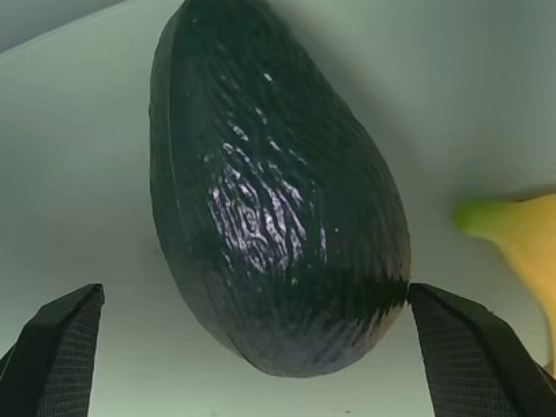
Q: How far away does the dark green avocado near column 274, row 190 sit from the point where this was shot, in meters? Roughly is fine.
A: I'd estimate 0.11m.
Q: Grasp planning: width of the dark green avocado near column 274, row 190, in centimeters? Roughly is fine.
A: I'd estimate 5cm.
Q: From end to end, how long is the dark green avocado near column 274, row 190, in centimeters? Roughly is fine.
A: 9cm, roughly.
